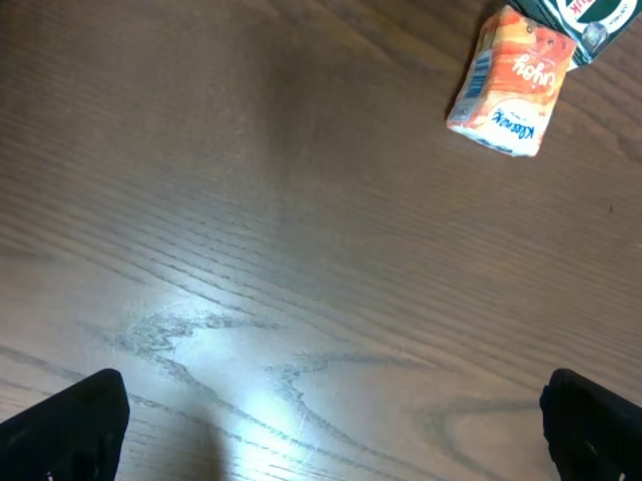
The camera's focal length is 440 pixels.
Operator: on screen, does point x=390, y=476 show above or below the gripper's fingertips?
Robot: below
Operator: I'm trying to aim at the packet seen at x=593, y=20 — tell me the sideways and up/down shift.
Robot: right by 156 mm / up by 78 mm
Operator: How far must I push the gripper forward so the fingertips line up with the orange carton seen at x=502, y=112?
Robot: 188 mm
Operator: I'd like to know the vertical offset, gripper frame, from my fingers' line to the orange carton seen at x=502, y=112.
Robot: up by 29 mm
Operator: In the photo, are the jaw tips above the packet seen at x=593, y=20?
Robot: no
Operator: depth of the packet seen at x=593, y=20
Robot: 254 mm
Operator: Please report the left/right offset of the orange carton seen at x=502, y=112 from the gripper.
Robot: right by 100 mm
